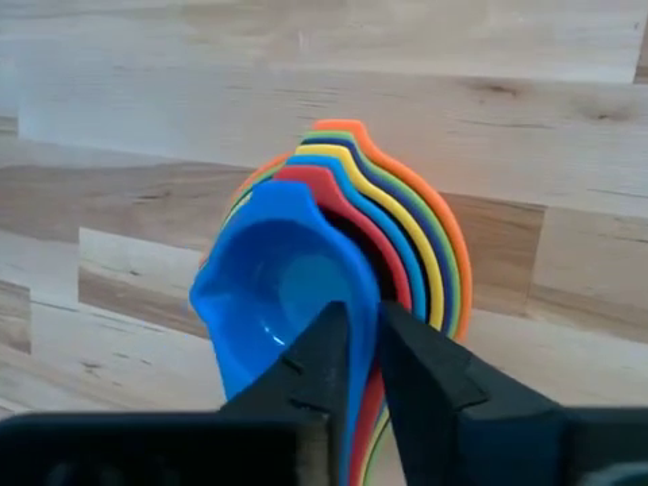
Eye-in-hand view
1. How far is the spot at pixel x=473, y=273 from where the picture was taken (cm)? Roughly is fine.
Somewhere near 17cm.
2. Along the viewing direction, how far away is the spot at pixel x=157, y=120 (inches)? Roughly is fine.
9in.
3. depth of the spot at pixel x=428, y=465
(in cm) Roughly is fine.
7cm, roughly.
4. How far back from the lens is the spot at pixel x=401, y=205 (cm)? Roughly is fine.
Approximately 12cm.
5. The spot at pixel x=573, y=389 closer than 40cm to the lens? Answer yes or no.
Yes.
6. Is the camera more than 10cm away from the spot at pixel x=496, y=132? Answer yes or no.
Yes.
